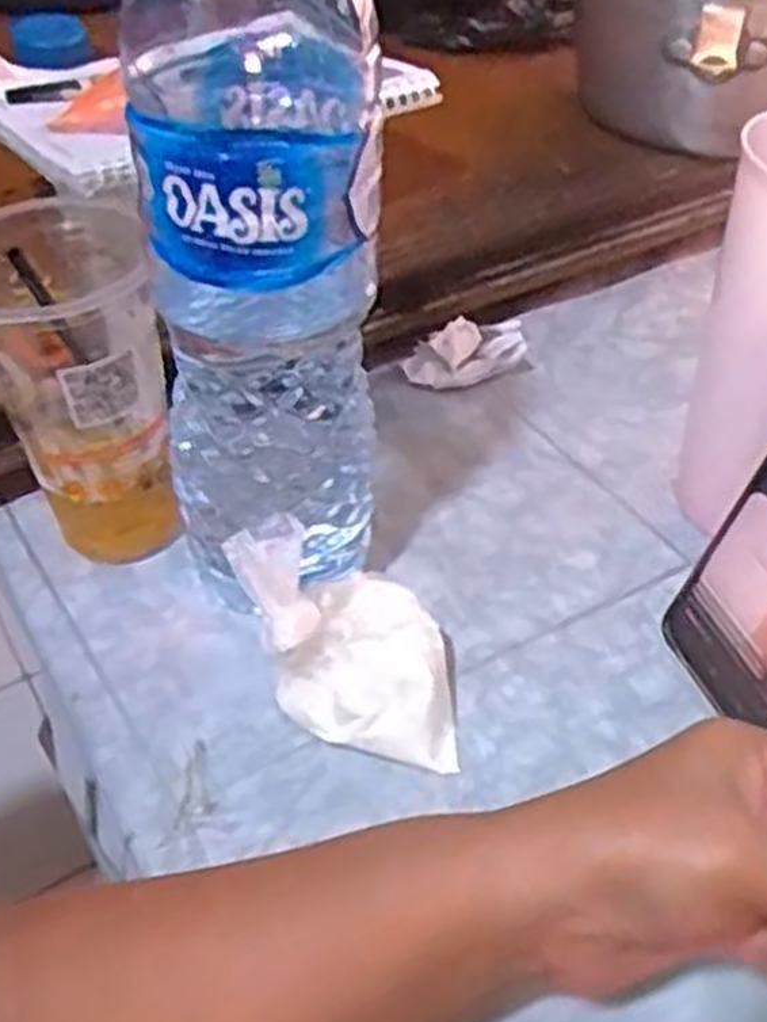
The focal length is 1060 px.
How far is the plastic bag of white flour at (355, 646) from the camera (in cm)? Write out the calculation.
Opposite edges: (223, 544), (457, 772)
Physical span ≈ 13.2 cm
Span in the image = √((457 - 223)² + (772 - 544)²) = 327 px
Distance from the camera = focal length × physical span / span in the image = 1060 × 13.2 / 327 = 42.8 cm
